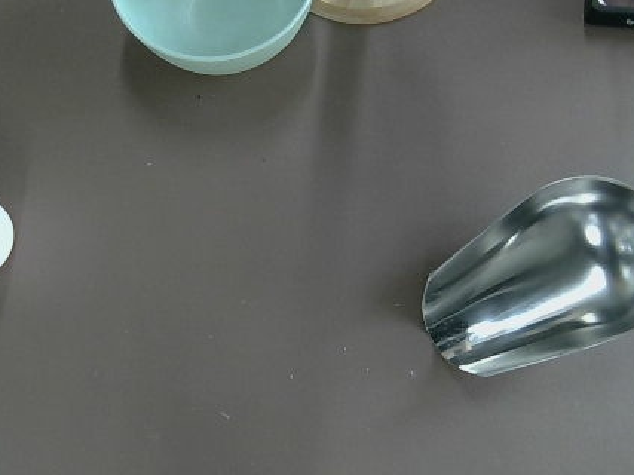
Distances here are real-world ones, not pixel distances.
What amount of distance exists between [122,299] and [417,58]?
0.258 meters

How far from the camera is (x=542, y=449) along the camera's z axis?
408mm

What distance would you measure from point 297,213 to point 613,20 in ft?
0.833

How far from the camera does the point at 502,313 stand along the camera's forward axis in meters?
0.408

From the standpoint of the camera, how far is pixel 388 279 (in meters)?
0.440

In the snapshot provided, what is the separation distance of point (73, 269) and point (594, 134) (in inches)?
14.03

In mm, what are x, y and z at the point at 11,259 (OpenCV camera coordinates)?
(-202, 14, 456)

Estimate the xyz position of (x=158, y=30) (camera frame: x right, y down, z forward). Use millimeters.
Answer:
(-106, -139, 465)

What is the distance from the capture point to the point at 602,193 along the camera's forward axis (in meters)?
0.409

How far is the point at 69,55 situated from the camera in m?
0.493

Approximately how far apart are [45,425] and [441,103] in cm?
33.2

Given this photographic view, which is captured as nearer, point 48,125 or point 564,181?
point 564,181

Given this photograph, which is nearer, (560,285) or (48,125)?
(560,285)

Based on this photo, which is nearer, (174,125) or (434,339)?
(434,339)

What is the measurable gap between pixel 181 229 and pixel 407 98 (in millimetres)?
176

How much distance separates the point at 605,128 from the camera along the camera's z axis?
45.9 cm

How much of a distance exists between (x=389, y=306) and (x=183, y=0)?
256mm

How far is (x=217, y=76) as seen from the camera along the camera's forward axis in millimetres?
483

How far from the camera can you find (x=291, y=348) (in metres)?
0.431

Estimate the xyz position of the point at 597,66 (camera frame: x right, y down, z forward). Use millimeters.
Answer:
(192, -117, 471)

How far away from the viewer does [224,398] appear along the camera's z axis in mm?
425
